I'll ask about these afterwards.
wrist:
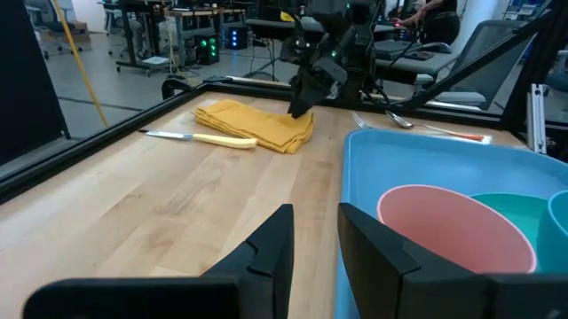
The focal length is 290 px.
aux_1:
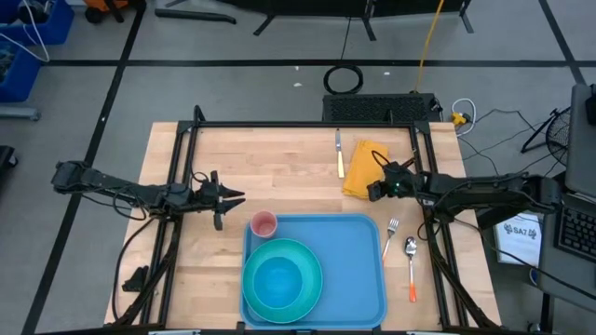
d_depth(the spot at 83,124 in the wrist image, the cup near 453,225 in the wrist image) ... 221 centimetres
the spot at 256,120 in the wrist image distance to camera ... 55 centimetres
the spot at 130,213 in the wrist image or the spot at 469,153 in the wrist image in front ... the spot at 130,213 in the wrist image
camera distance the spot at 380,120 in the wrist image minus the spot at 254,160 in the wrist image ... 19 centimetres
